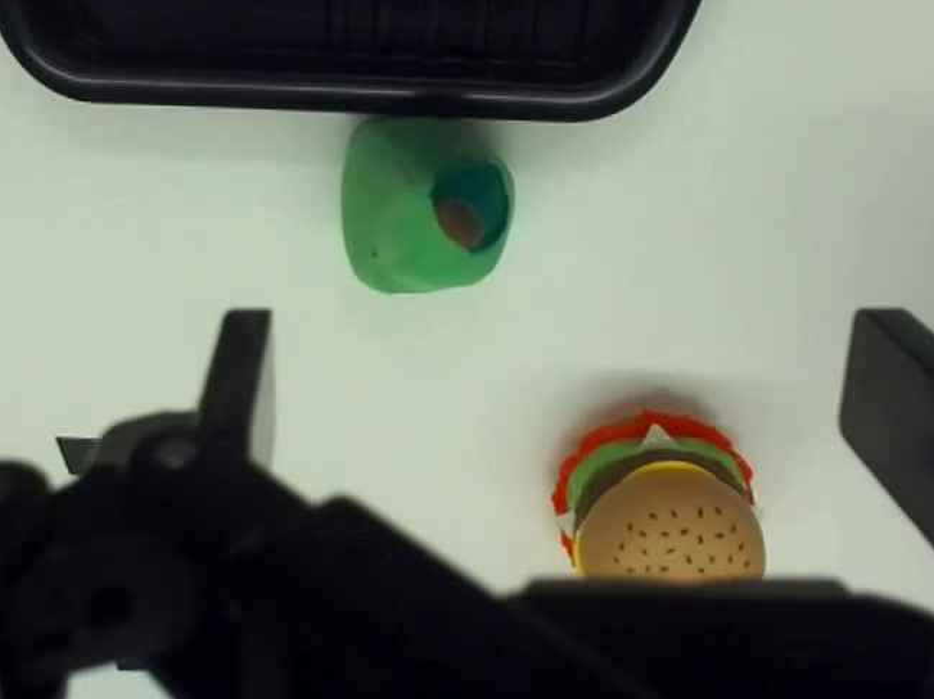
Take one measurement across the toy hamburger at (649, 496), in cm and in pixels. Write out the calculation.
Real span: about 7.5 cm
Endpoints: (553, 496), (751, 496)
Span in the image = 751 - 553 = 198 px
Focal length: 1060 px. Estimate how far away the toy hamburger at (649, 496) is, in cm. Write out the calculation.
Distance from the camera = focal length * real span / span in the image = 1060 * 7.5 / 198 = 40.2 cm
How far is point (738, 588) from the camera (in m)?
0.098
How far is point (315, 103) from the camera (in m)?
0.386
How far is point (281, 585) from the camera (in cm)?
9.0
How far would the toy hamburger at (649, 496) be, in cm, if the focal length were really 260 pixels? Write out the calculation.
Distance from the camera = focal length * real span / span in the image = 260 * 7.5 / 198 = 9.8 cm
